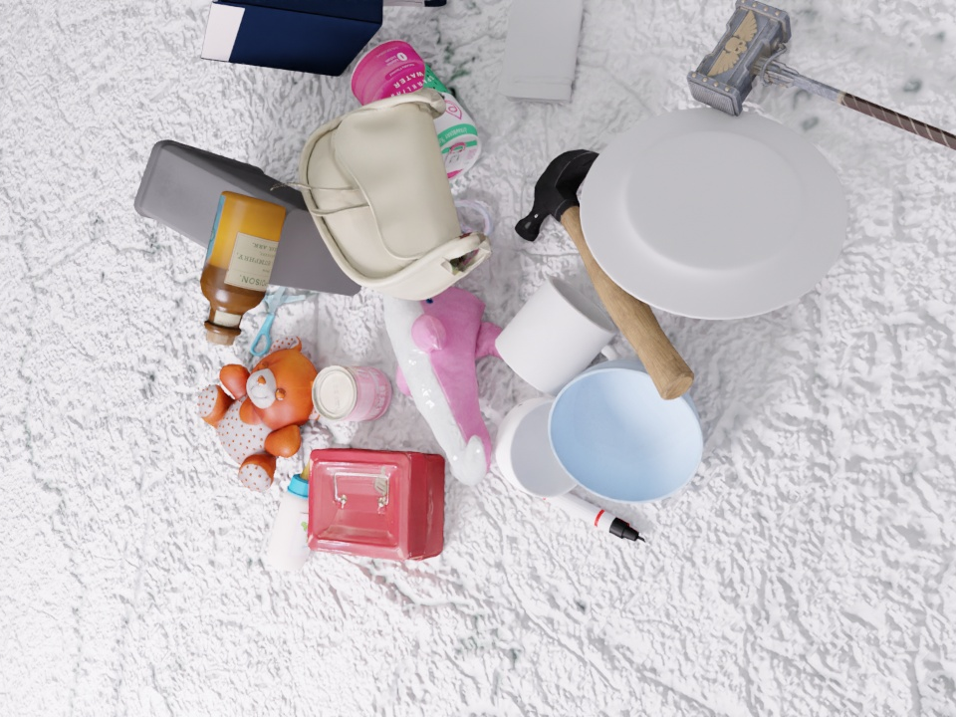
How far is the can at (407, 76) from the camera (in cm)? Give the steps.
Opposite edges: (367, 53), (466, 171)
Real span: about 17.7 cm
Apparent span = sqrt((466 - 367)^2 + (171 - 53)^2) = 154 px
Focal length: about 910 px
Distance from the camera = focal length * real span / apparent span = 910 * 17.7 / 154 = 104.6 cm
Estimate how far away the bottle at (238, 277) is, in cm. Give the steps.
Opposite edges: (255, 197), (218, 344)
Real span: about 15.7 cm
Apparent span = sqrt((255 - 218)^2 + (344 - 197)^2) = 152 px
Distance from the camera = focal length * real span / apparent span = 910 * 15.7 / 152 = 94.0 cm
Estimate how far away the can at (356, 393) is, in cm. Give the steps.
Opposite edges: (312, 393), (392, 393)
Real span: about 9.6 cm
Apparent span = 392 - 312 = 80 px
Distance from the camera = focal length * real span / apparent span = 910 * 9.6 / 80 = 109.2 cm
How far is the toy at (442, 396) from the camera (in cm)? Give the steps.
Opposite edges: (441, 293), (470, 485)
Real span: about 21.6 cm
Apparent span = sqrt((470 - 441)^2 + (485 - 293)^2) = 194 px
Distance from the camera = focal length * real span / apparent span = 910 * 21.6 / 194 = 101.3 cm
